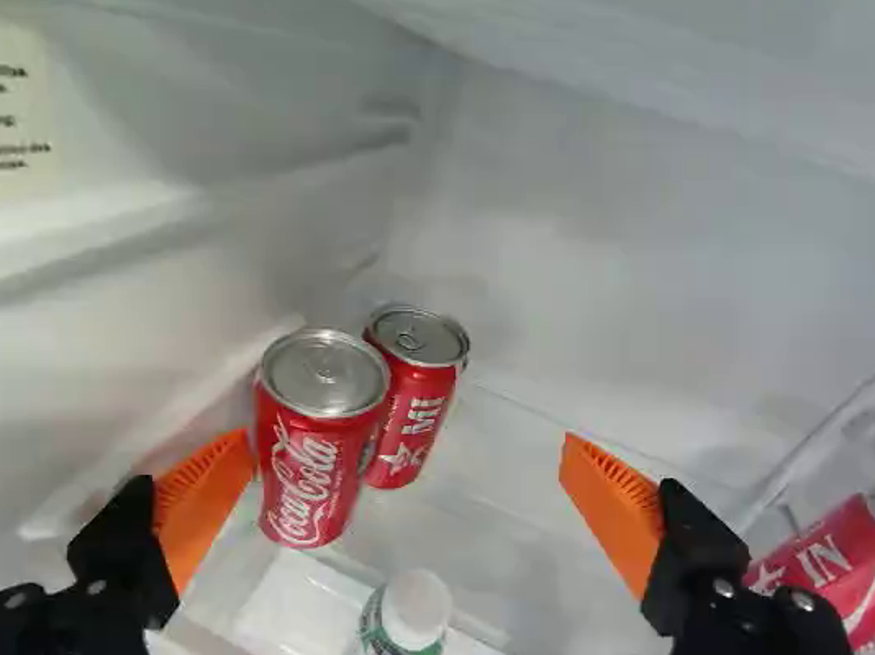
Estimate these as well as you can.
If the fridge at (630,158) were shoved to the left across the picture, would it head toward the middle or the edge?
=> the middle
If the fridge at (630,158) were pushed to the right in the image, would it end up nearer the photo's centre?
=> no
